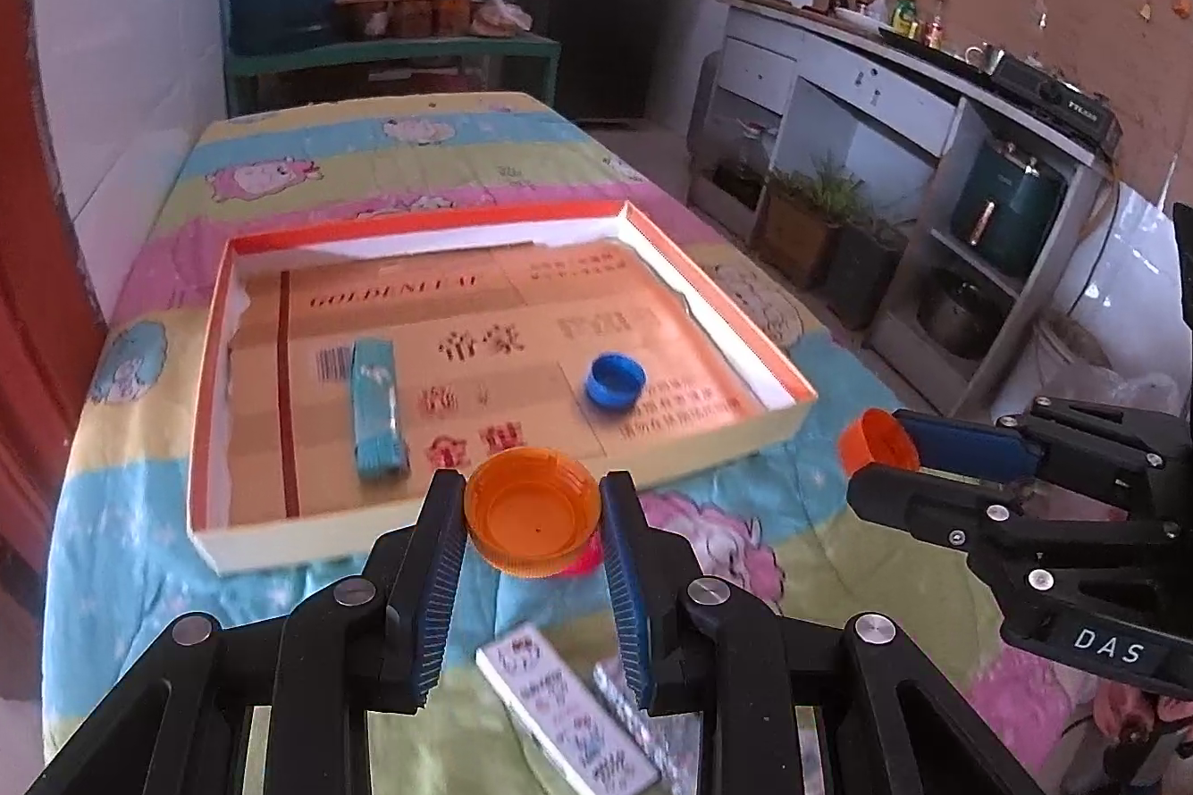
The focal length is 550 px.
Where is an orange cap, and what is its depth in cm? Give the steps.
Position in the image: (534, 503)
Edges: (532, 447), (532, 578)
Span in the image = 578 - 447 = 131 px
True span ≈ 3.0 cm
Depth = focal length × true span / span in the image = 550 × 3.0 / 131 = 12.6 cm
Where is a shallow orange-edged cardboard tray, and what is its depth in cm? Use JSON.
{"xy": [494, 305], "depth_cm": 34.1}
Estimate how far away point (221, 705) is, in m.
0.06
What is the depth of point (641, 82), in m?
2.41
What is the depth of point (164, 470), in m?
0.22
